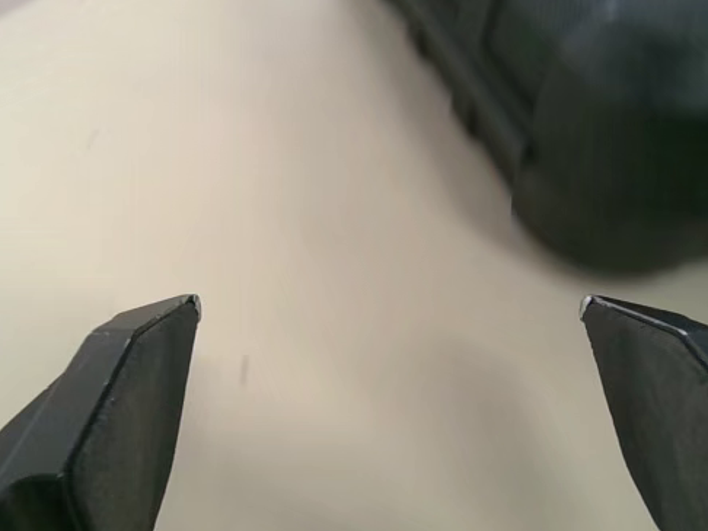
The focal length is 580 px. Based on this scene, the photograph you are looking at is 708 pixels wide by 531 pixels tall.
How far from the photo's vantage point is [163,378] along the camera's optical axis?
0.082m

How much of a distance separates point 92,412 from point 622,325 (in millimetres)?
77

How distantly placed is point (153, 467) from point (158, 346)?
0.016 metres

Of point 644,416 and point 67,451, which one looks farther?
point 644,416

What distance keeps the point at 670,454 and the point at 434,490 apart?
0.048 m

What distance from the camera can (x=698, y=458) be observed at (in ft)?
0.227

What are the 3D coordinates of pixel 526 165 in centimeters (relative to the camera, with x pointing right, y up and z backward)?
(4.4, 2.6, -14.6)

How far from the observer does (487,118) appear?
0.158m

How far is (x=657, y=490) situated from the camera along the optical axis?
7.8cm

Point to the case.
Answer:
[608,69]

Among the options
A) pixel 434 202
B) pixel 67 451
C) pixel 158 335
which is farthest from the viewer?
pixel 434 202

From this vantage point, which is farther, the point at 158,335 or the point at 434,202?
the point at 434,202

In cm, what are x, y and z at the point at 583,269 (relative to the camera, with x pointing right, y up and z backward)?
(5.9, -0.1, -14.7)

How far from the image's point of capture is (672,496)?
0.075 m

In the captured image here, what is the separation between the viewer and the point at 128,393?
2.71 inches

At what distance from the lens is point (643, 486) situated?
8.2 cm

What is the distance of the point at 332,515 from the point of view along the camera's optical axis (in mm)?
107

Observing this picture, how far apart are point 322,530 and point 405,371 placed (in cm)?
3.9
